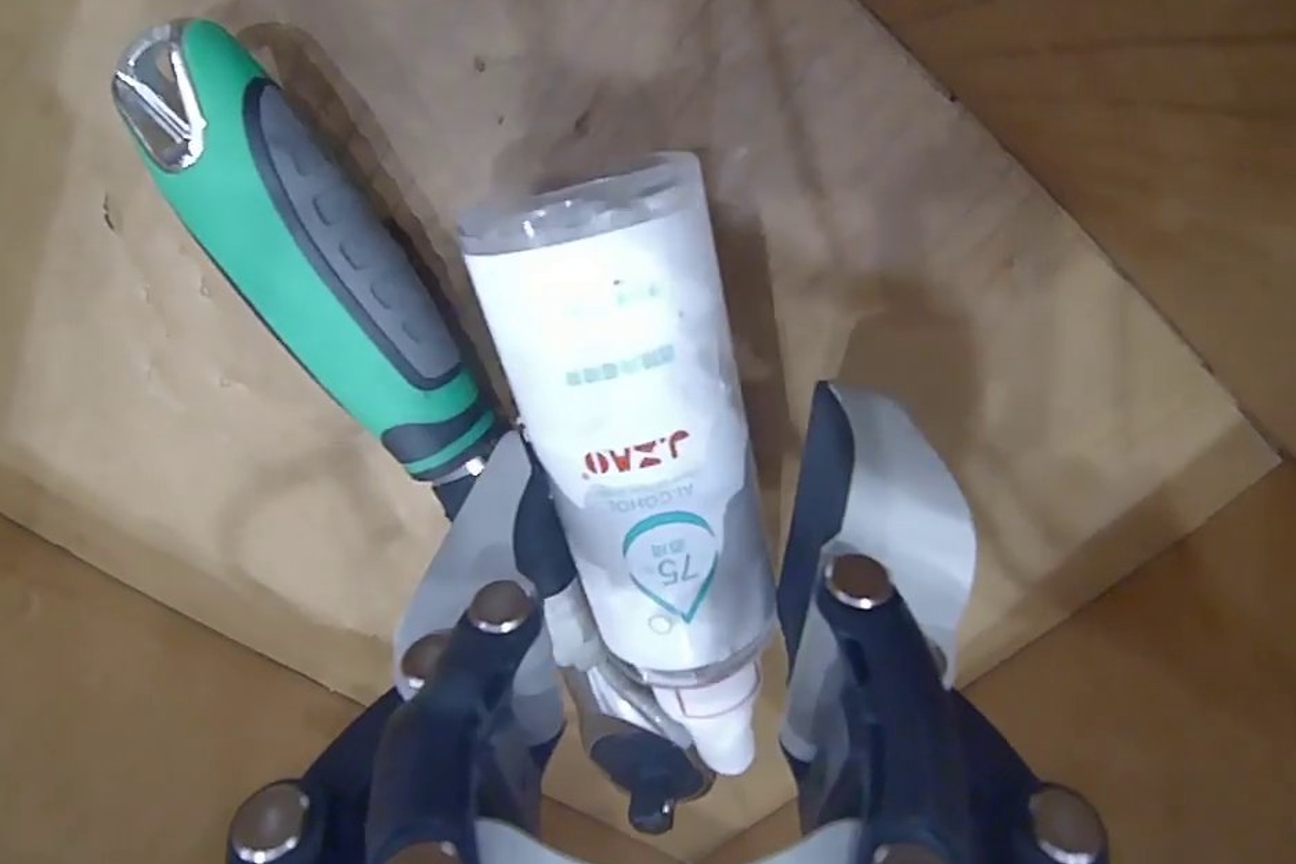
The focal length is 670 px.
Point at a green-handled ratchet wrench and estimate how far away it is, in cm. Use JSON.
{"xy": [292, 231], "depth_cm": 11.2}
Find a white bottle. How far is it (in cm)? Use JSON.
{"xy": [599, 292], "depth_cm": 9.2}
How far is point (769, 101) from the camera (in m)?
0.130
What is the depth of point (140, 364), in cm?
15.1
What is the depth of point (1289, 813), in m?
0.121
